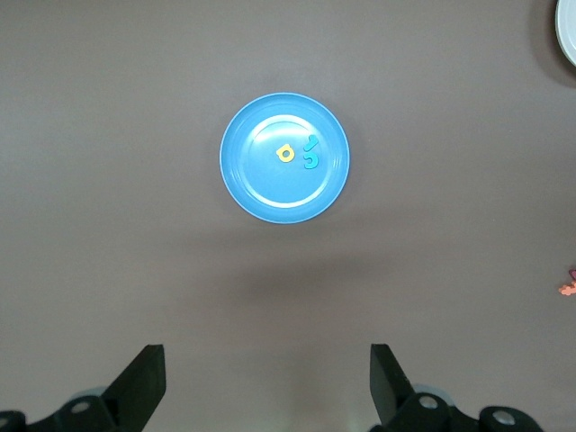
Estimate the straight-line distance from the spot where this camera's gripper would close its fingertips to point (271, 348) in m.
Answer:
0.49

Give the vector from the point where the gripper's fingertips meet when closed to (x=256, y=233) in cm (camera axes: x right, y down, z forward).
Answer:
(-4.6, -4.0, 41.3)

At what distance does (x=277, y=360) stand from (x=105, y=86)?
1.758 feet

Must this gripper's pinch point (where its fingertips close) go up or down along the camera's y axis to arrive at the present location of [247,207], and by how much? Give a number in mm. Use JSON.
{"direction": "up", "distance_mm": 82}

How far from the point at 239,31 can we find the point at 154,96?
0.539ft

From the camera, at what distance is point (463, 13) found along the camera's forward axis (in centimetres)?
50.9

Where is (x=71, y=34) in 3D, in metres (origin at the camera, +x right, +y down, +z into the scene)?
(-0.330, -0.279, 0.521)

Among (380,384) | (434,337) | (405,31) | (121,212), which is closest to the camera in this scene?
(380,384)

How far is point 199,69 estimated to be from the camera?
0.53 m

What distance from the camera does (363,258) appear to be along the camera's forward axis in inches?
23.01

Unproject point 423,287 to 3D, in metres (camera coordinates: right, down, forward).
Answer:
(0.226, 0.115, 0.594)

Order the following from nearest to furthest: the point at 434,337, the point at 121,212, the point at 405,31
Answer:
1. the point at 405,31
2. the point at 121,212
3. the point at 434,337

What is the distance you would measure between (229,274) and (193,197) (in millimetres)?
142

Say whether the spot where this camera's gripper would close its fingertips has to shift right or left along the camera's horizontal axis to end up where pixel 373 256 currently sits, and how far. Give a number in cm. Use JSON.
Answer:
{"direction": "right", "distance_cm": 14.8}

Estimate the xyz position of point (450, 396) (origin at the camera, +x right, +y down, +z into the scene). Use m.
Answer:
(0.294, 0.325, 0.637)

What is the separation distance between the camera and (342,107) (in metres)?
0.54

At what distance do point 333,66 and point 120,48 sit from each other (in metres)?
0.32

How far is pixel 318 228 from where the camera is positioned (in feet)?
1.88

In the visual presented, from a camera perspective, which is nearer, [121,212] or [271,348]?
[121,212]

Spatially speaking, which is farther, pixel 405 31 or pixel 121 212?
pixel 121 212

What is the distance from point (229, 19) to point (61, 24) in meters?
0.25

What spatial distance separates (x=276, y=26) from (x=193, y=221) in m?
0.33

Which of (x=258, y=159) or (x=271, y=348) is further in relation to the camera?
(x=271, y=348)

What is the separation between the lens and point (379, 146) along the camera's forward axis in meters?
0.55

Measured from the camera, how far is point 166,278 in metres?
0.60

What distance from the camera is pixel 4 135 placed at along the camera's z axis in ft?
1.81

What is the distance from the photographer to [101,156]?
55.6 centimetres
